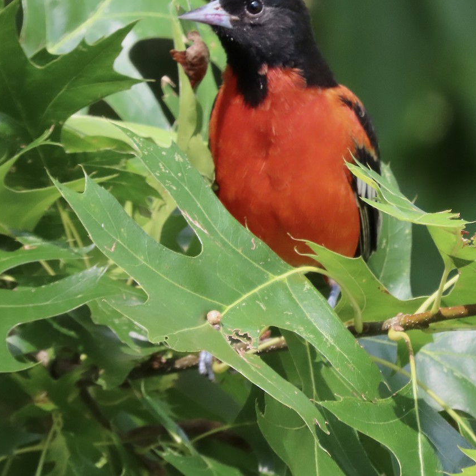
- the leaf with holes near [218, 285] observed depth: 13.3 inches.
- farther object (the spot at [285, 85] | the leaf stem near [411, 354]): The spot at [285, 85].
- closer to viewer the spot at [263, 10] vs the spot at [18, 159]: The spot at [18, 159].
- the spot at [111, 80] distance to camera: 15.2 inches.
